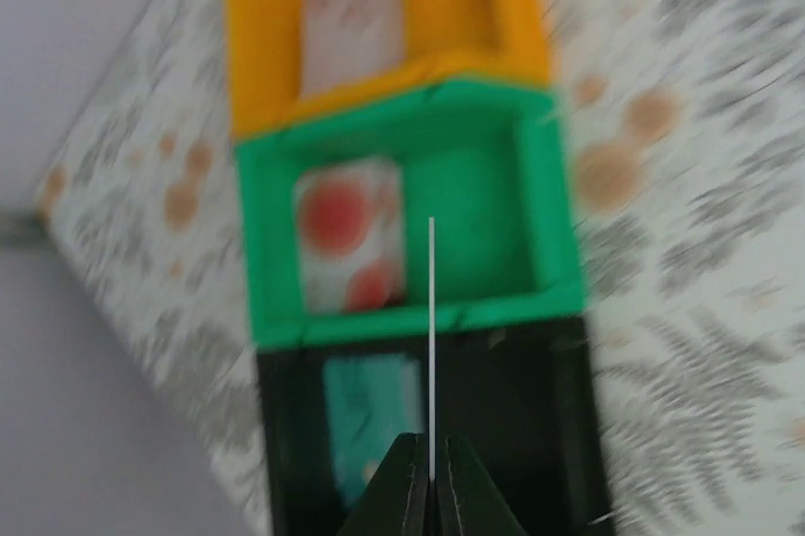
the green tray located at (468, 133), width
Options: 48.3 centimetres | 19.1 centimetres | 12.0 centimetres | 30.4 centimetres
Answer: 12.0 centimetres
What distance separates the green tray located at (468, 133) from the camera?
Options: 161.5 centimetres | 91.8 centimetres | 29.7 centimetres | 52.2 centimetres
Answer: 29.7 centimetres
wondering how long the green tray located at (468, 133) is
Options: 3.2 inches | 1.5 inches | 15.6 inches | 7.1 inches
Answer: 7.1 inches
